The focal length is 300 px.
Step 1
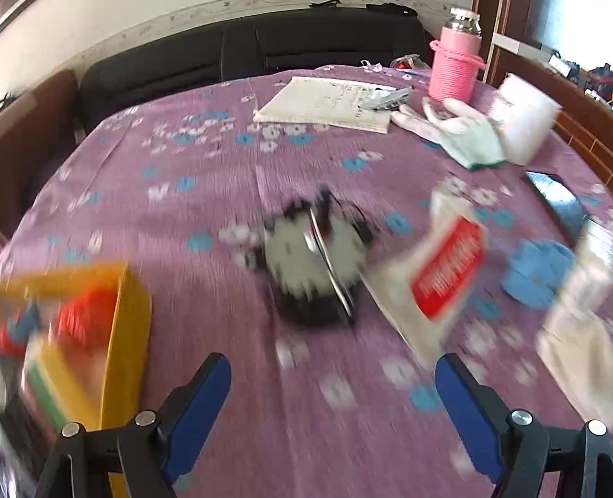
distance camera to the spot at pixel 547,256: 16 cm.
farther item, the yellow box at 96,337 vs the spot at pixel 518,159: The spot at pixel 518,159.
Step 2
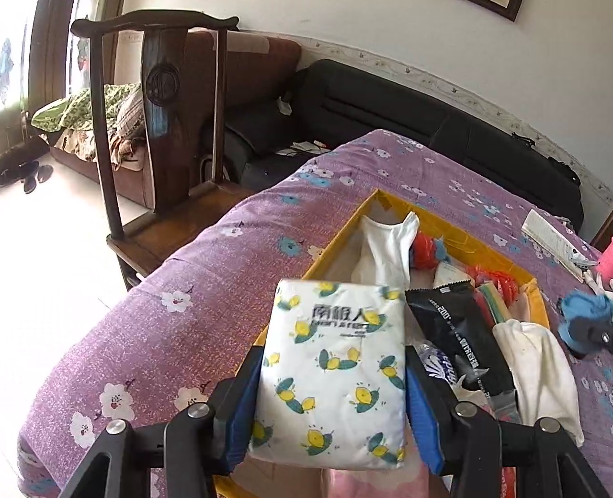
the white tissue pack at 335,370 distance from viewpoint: 10 cm.
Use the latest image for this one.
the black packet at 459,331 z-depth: 19 cm.
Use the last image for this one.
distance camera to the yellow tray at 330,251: 23 cm.
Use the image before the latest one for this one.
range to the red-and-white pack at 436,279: 17 cm.
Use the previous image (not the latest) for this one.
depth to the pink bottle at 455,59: 36 cm.
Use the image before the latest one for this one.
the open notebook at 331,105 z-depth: 41 cm.
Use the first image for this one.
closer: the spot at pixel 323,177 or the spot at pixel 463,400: The spot at pixel 463,400.
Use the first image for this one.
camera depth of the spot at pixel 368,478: 12 cm.
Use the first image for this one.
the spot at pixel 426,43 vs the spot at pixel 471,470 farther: The spot at pixel 426,43.
